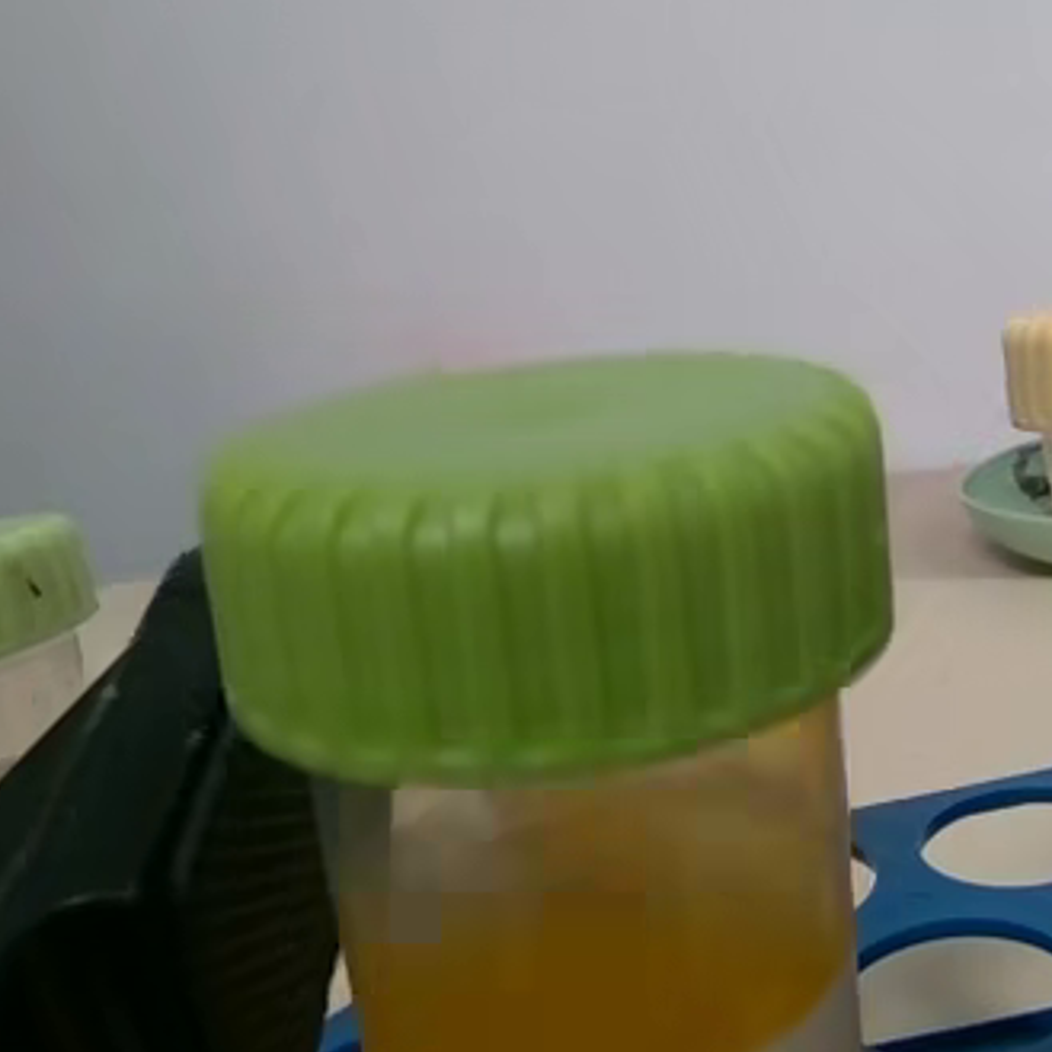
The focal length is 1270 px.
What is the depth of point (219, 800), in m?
0.064
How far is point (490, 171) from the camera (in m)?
0.784
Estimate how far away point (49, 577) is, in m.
0.134
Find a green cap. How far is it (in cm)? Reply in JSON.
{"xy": [605, 561], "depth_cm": 5.6}
